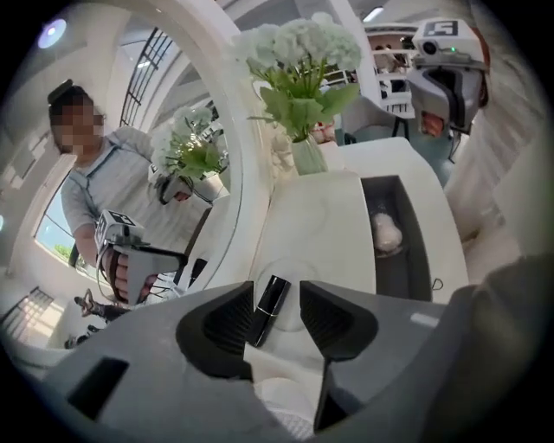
Question: Range to the pale puff seen at 384,231? Report lengths in centimetres. Roughly is fine.
Answer: 14

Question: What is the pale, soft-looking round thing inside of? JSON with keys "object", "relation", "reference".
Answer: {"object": "pale round puff", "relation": "in", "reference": "open grey drawer or tray compartment"}

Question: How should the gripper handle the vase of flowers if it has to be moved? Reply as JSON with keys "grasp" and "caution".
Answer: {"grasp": "hold the vase body, not the blooms or leaves", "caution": "keep it upright and move slowly so it doesn't tip or spill"}

Question: How far back is the white dressing table seen at 325,226 relative to the black lipstick tube seen at 267,312, as seen by the camera? Report lengths in centimetres. Roughly is fine.
Answer: 5

Question: Say which is more distant from the camera: the spot at pixel 383,279 or the spot at pixel 175,155.
Answer: spot at pixel 175,155

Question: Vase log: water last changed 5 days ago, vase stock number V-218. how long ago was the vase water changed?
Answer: 5 days ago

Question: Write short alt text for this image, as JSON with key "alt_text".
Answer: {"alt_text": "Wrist-camera view of gripper jaws over a white tabletop with a mirror and a vase of pale flowers"}

